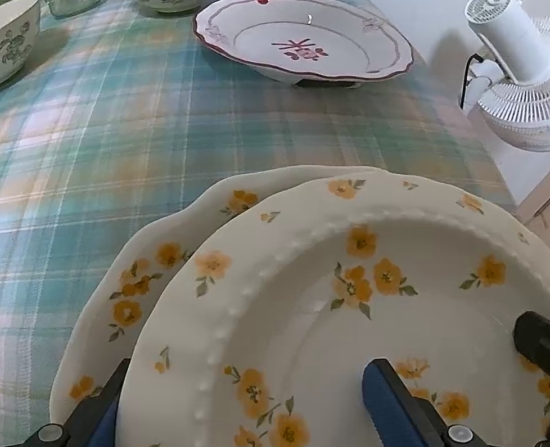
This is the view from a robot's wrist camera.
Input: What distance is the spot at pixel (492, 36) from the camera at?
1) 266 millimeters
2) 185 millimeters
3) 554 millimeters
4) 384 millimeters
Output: 4
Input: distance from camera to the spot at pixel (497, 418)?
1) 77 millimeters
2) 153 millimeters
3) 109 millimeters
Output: 3
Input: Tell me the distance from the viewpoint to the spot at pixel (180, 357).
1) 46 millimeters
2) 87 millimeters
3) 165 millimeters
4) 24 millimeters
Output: 2
